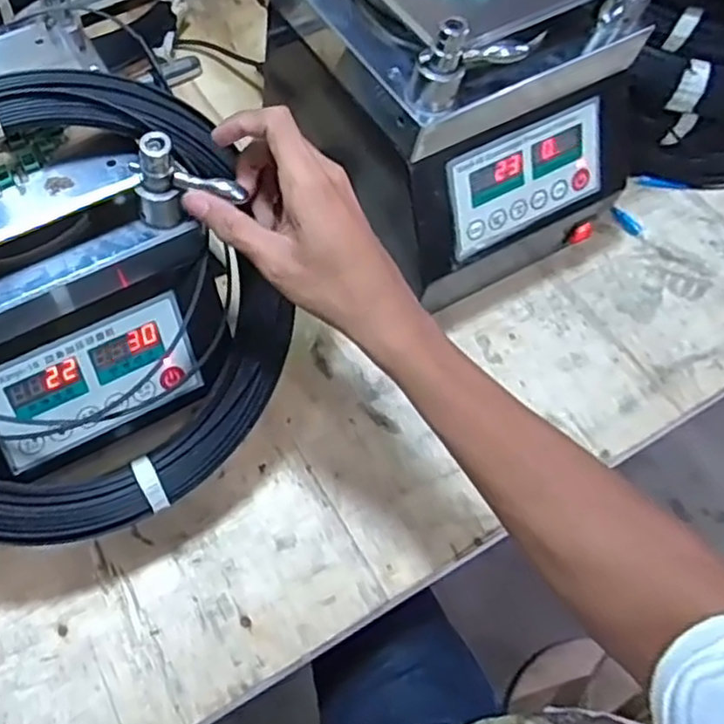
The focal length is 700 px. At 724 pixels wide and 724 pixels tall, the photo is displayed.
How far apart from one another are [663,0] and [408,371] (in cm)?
48.4

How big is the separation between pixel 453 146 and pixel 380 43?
0.100 metres

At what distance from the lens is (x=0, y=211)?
0.380 metres

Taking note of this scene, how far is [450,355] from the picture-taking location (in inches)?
16.78

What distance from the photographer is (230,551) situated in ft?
1.946

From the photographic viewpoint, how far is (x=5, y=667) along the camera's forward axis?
0.523m

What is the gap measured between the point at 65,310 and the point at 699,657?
1.530ft

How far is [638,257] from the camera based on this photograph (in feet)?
2.596

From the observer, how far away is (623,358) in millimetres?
738

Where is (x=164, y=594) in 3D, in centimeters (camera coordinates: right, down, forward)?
(-16.6, 18.5, 56.8)

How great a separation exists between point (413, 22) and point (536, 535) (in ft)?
1.147

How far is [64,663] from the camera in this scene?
53.3 cm

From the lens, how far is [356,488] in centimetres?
63.3

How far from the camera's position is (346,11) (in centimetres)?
54.4

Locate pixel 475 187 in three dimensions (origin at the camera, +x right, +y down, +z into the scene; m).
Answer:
(0.085, -0.147, 0.593)

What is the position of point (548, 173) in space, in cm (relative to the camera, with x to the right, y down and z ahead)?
(14.8, -16.6, 62.8)

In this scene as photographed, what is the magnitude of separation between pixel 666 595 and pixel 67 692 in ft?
1.351

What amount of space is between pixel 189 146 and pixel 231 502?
32.4 cm
